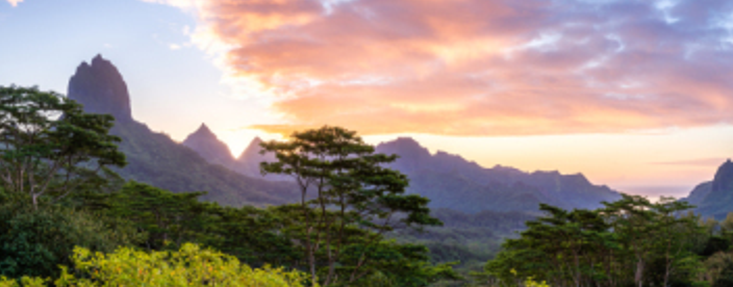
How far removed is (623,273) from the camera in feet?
113

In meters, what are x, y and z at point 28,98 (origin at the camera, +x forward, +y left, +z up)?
(31.94, 14.61, 1.78)

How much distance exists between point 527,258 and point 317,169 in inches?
601

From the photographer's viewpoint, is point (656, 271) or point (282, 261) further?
point (656, 271)

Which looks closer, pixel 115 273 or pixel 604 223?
pixel 115 273

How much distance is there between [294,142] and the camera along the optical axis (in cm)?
2189

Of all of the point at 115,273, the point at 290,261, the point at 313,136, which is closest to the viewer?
the point at 115,273

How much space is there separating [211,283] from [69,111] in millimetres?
27501

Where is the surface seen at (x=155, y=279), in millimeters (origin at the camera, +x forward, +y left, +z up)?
(7313, 2254, -1628)

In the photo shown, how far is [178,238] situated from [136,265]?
26.2m

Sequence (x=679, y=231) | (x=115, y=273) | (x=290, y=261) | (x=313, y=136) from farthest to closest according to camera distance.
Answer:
(x=679, y=231), (x=290, y=261), (x=313, y=136), (x=115, y=273)

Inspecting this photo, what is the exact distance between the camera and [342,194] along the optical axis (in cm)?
2283

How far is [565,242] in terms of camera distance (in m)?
28.6

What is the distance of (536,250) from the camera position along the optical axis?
1177 inches

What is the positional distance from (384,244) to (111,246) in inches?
428

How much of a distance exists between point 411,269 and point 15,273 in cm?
1387

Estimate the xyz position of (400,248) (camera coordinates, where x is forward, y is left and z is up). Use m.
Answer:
(24.94, -1.77, -4.74)

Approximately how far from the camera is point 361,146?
2172 cm

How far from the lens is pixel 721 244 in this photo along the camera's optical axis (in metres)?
39.8

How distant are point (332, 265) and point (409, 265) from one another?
11.5ft

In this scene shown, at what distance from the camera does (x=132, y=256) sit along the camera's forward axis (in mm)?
8701

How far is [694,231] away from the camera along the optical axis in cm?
3696

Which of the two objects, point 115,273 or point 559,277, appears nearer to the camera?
point 115,273
